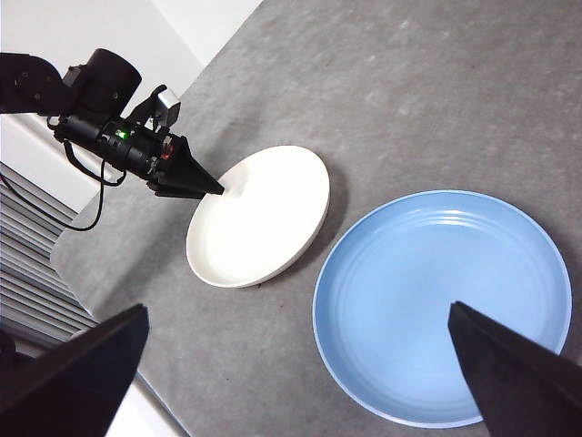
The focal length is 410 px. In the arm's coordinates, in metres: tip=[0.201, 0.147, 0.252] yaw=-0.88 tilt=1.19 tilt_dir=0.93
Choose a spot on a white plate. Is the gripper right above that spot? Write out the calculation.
White plate: pixel (249, 232)
Going straight down, the gripper lands: below the image
Offset right in the image ≈ -0.186 m
Offset up in the image ≈ 0.263 m
Image right, in the arm's axes = (cos(yaw), sin(yaw)) = (cos(-0.88), sin(-0.88)) = (0.637, -0.771)
Image up, in the arm's axes = (-sin(yaw), cos(yaw)) = (0.771, 0.637)
Move = offset right · image right + offset up · image up = -0.186 · (0.637, -0.771) + 0.263 · (0.771, 0.637) = (0.084, 0.311) m
New position = tip + move = (0.201, 0.147) + (0.084, 0.311) = (0.285, 0.458) m
Length of the move = √(0.084² + 0.311²) = 0.322 m
Lined up (within 0.02 m)? 0.322 ≥ 0.02, so no
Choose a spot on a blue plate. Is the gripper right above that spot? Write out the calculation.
Blue plate: pixel (433, 249)
Going straight down, the gripper lands: below the image
Offset right in the image ≈ 0.015 m
Offset up in the image ≈ 0.164 m
Image right, in the arm's axes = (cos(yaw), sin(yaw)) = (cos(-0.88), sin(-0.88)) = (0.637, -0.771)
Image up, in the arm's axes = (-sin(yaw), cos(yaw)) = (0.771, 0.637)
Move = offset right · image right + offset up · image up = 0.015 · (0.637, -0.771) + 0.164 · (0.771, 0.637) = (0.136, 0.093) m
New position = tip + move = (0.201, 0.147) + (0.136, 0.093) = (0.337, 0.240) m
Length of the move = √(0.136² + 0.093²) = 0.165 m
Lined up (within 0.02 m)? 0.165 ≥ 0.02, so no
